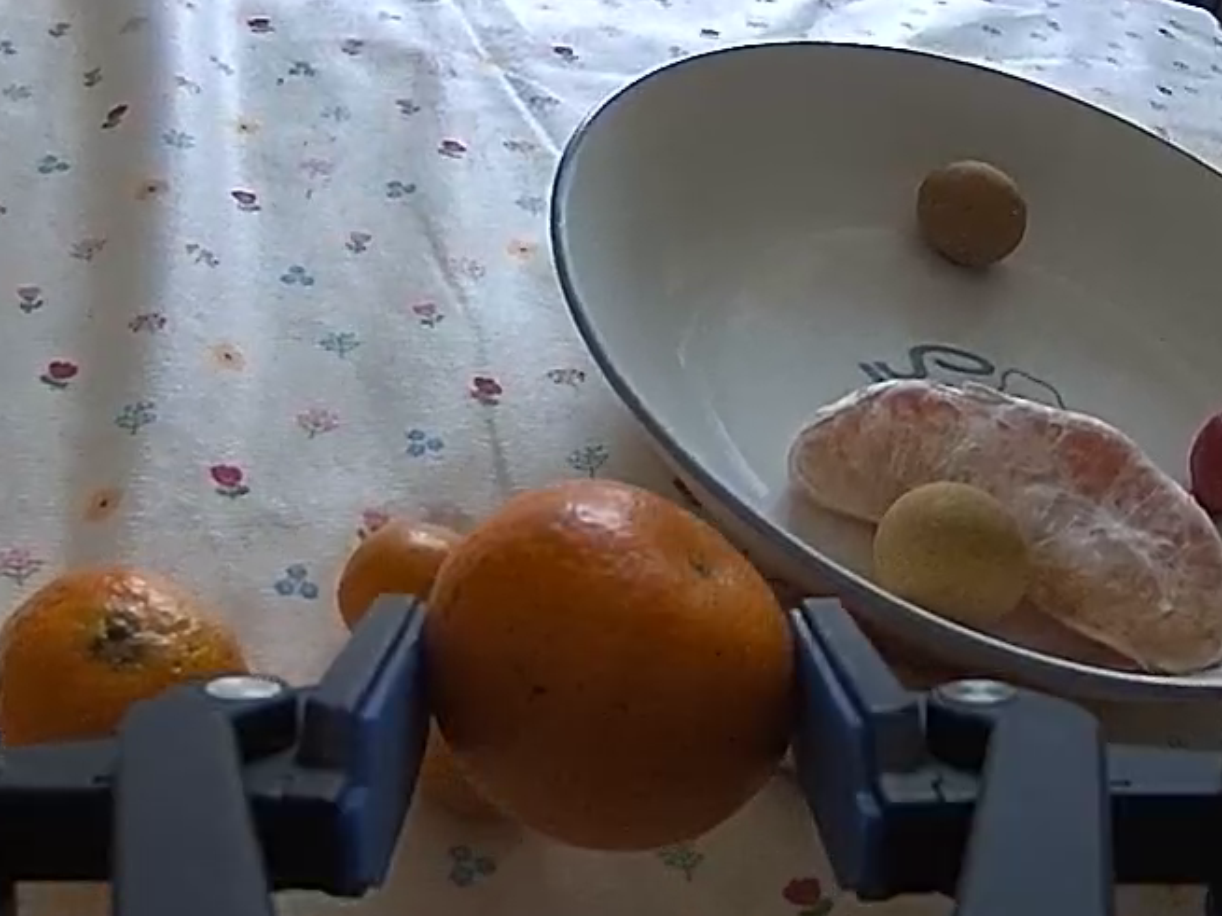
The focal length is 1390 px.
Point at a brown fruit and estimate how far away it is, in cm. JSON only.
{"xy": [971, 215], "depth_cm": 33.9}
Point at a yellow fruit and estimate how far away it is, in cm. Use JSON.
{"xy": [952, 551], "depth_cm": 23.2}
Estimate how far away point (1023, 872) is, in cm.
7.4
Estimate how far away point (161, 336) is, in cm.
26.5
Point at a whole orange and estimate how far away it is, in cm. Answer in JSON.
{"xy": [611, 663], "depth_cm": 12.6}
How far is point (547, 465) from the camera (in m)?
0.268
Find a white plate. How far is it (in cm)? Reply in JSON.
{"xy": [728, 178], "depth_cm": 32.5}
